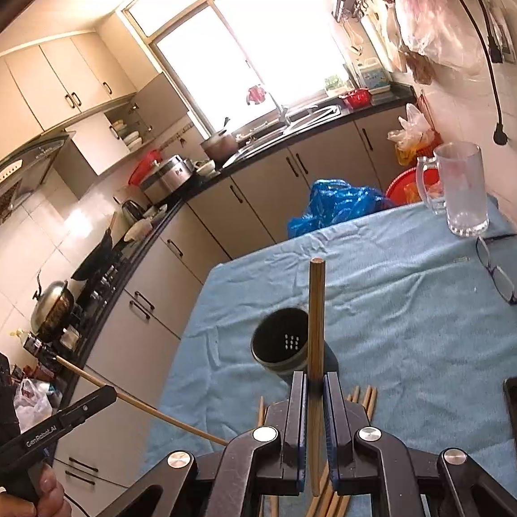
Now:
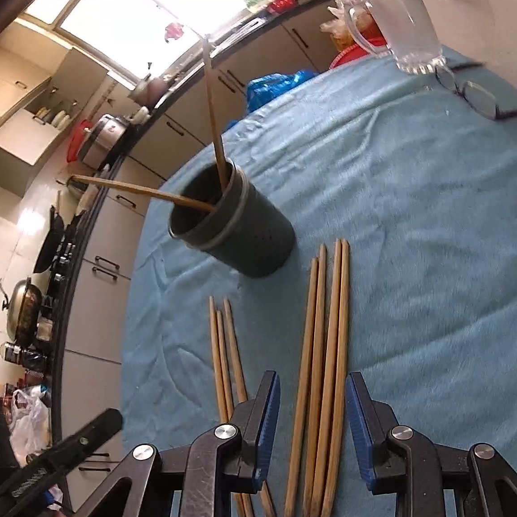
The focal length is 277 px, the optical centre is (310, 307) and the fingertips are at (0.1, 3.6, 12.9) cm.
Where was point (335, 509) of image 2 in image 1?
out of view
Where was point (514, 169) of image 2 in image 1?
[508, 353]
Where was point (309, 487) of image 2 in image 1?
out of view
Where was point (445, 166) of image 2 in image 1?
[459, 344]
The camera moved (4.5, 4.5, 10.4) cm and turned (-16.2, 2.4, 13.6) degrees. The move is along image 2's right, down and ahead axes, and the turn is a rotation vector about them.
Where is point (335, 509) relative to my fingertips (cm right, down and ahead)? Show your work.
Match in image 1: out of view, so can't triangulate
Depth: about 16.9 cm
Right of the camera: about 1.9 cm
Down from the camera: about 15.4 cm
Offset = (right, down, depth) - fingertips = (1.9, 15.4, 16.9) - (0.1, 3.6, 12.9) = (1.8, 11.8, 4.0) cm
Between the fingers? no
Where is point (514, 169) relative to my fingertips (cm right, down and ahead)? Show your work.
Match in image 1: (508, 353)
Lens distortion: too large to triangulate
Depth: about 17.3 cm
Right of the camera: about 18.3 cm
Down from the camera: about -12.4 cm
Offset = (right, down, depth) - fingertips = (18.3, -12.4, 17.3) - (0.1, 3.6, 12.9) = (18.2, -16.0, 4.4) cm
Between the fingers? no
